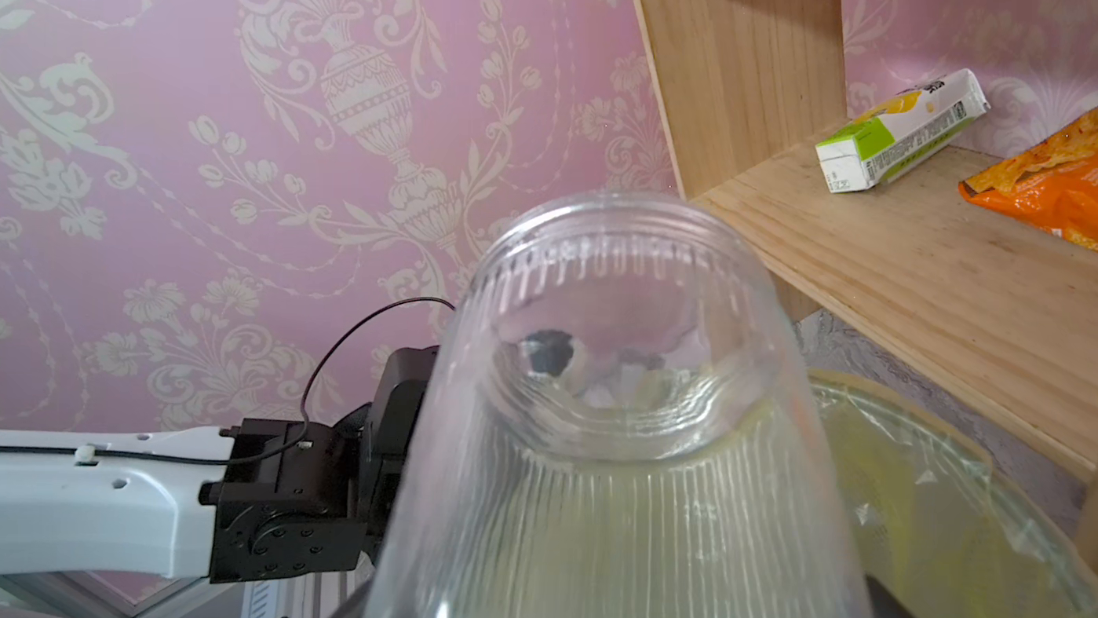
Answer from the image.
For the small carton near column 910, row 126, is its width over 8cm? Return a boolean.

False

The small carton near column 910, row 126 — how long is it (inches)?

5.8in.

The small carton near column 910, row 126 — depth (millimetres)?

427mm.

